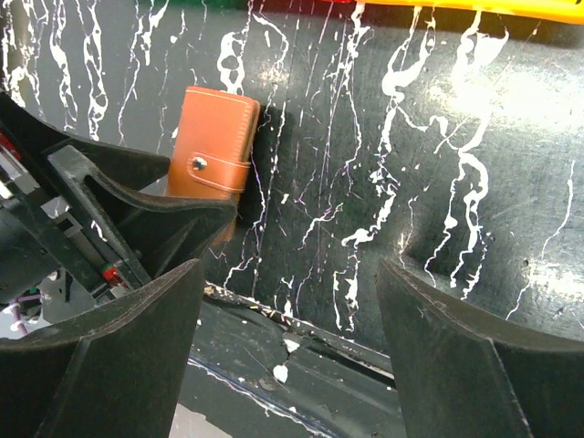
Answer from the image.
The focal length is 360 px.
Find the depth of the spot at <134, 210>. Answer in centimetres. Number only.
17.3
Report the depth value at the spot at <22, 19>. Answer in centimetres. Number only.
37.9
For this image, is the camera closer to the spot at <150, 413> or not, when compared with the spot at <311, 312>?
Yes
How far off is the spot at <317, 225> from whoever took this picture, in centimetres? Number only.
25.7
What's the depth of the spot at <285, 298> in this frame, in centimetres? Number only.
27.9
